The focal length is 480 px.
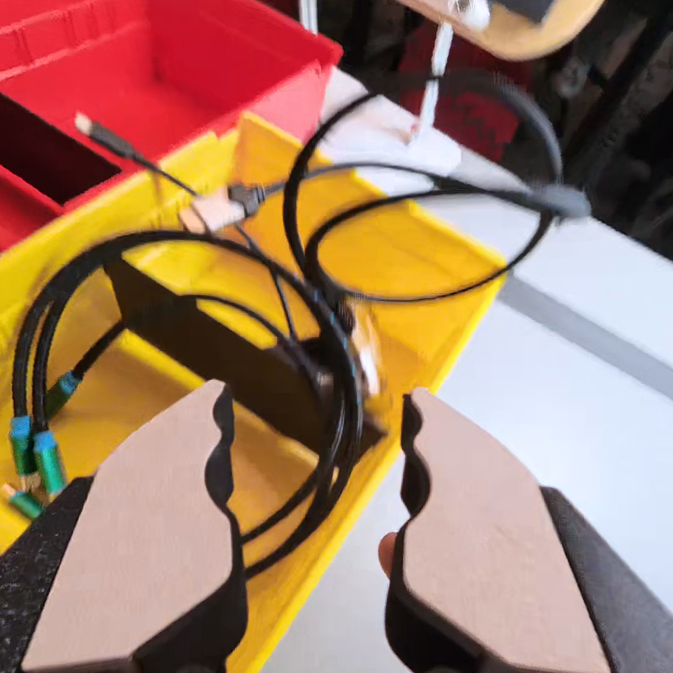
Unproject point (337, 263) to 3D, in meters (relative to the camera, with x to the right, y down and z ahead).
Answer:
(-0.001, -0.048, 0.375)

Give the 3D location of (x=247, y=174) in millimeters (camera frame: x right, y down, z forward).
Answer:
(-66, -109, 372)

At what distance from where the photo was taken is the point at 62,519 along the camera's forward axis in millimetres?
76

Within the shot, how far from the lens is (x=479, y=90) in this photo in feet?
0.76

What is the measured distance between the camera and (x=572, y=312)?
0.46 meters

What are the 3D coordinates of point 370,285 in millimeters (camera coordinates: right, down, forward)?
(24, -32, 372)

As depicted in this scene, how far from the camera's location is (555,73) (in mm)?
2151

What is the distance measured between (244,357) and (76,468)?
0.411 ft

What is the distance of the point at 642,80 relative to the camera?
103.00 inches

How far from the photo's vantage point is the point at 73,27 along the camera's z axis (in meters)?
0.45

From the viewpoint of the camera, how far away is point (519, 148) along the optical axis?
2.09 m

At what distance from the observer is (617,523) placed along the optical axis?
1.080 ft

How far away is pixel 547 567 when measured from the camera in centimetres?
7.1
